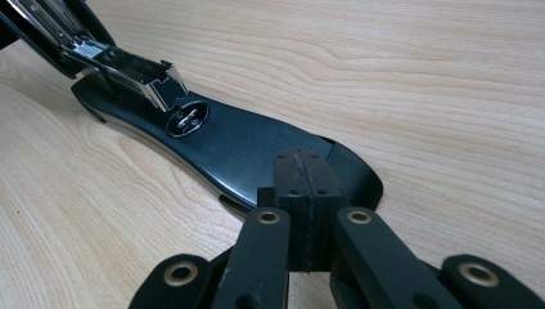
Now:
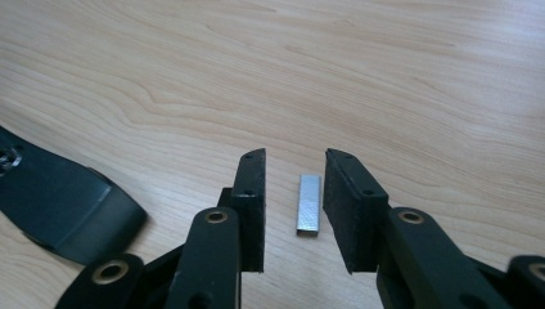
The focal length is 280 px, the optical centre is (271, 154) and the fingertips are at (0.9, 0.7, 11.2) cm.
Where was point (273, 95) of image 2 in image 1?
[512, 38]
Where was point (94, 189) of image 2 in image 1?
[310, 147]
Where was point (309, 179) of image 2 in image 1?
out of view
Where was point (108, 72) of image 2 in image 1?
[272, 36]
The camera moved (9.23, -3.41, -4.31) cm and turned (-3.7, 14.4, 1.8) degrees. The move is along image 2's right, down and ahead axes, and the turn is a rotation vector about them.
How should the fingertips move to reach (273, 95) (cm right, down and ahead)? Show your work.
In image 1: (512, 38)
Lens distortion: small
Without the rotation = (512, 38) rotated by (3.7, -14.4, -1.8) degrees = (411, 31)
Disparity in x = 411 − 273 = 138 px
Pixels from centre = 411 − 271 = 140 px
Depth = (focal length × move right − pixels from centre × move ahead) / disparity = (280 × 9.23 − 140 × (-4.31)) / 138 = (2584.4 − (-603.4)) / 138 = 3187.8 / 138 = 23.1 cm
Right of the camera = (x − centre x) × depth / focal length = (273 − 271) × 23.1 / 280 = 0.2 cm
Down from the camera = (y − centre y) × depth / focal length = (95 − 154) × 23.1 / 280 = -4.9 cm
Offset = (right, down, depth) − fingertips = (0.2, -4.9, 23.1) − (0.9, 0.7, 11.2) = (-0.7, -5.6, 11.9) cm
Would the fingertips close on that exact spot? no
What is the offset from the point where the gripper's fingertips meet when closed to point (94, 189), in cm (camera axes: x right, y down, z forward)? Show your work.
In image 1: (310, 147)
Lens distortion: small
Without the rotation = (310, 147) rotated by (3.7, -14.4, -1.8) degrees = (239, 129)
Disparity in x = 239 − 94 = 145 px
Pixels from centre = 239 − 271 = -32 px
Depth = (focal length × move right − pixels from centre × move ahead) / disparity = (280 × 9.23 − (-32) × (-4.31)) / 145 = (2584.4 − 137.92) / 145 = 2446.48 / 145 = 16.9 cm
Right of the camera = (x − centre x) × depth / focal length = (94 − 271) × 16.9 / 280 = -10.7 cm
Down from the camera = (y − centre y) × depth / focal length = (189 − 154) × 16.9 / 280 = 2.1 cm
Offset = (right, down, depth) − fingertips = (-10.7, 2.1, 16.9) − (0.9, 0.7, 11.2) = (-11.6, 1.4, 5.7) cm
Would the fingertips close on that exact spot? no
